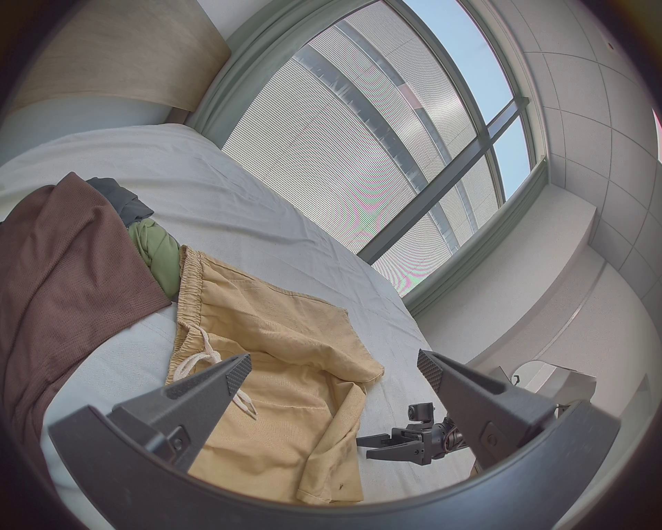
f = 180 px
- farther one between pixel x=491, y=227 and pixel x=422, y=114: pixel x=491, y=227
- distance to pixel x=405, y=254 minus distance to pixel x=253, y=391: 137.6 cm
- less depth (pixel x=264, y=334 vs pixel x=322, y=232): pixel x=264, y=334
- 3D distance between pixel x=422, y=114 and pixel x=322, y=232: 117.1 cm
- depth reading for pixel x=442, y=234: 152.4 cm
